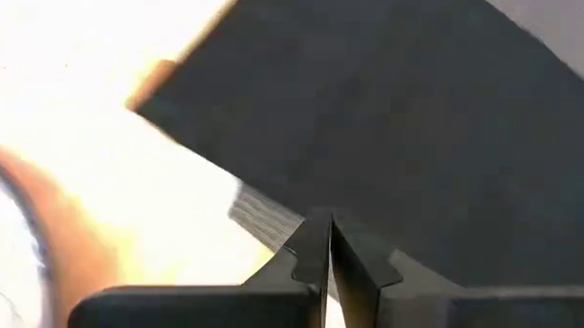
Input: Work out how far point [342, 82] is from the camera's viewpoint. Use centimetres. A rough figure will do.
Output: Its depth is about 22 centimetres.
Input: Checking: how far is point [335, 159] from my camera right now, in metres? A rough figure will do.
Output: 0.21 metres from the camera.
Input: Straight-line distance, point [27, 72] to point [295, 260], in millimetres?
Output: 207 millimetres or so.
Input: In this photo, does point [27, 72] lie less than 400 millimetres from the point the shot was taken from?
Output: yes
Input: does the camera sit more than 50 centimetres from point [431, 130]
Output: no
